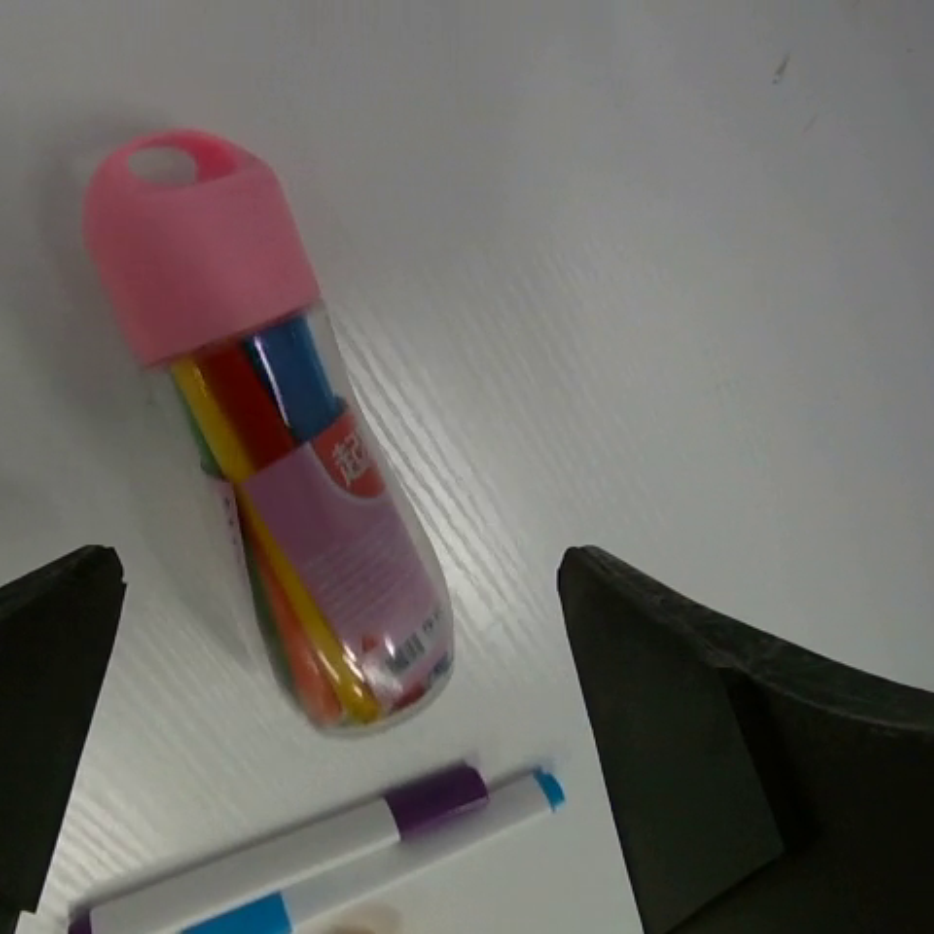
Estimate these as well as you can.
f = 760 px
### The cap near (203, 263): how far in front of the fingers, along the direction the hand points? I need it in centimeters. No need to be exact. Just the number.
4

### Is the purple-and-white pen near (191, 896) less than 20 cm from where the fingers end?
Yes

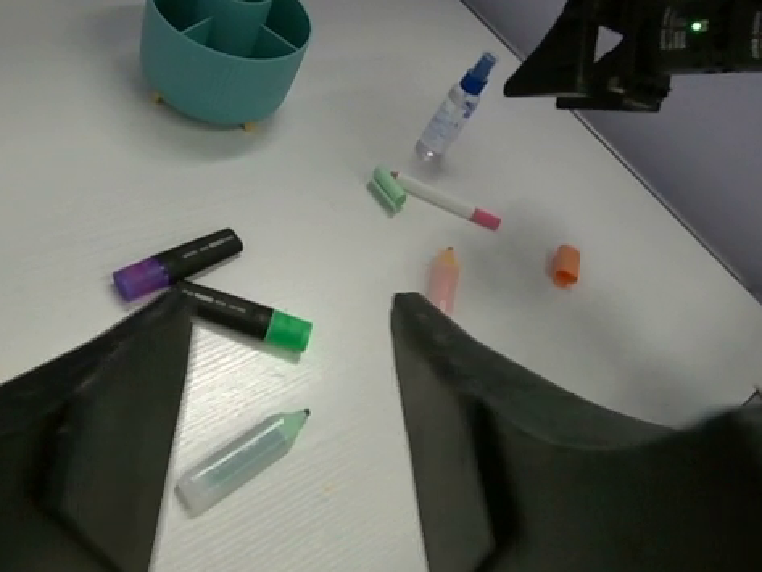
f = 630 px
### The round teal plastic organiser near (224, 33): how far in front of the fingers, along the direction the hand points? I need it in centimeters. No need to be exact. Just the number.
39

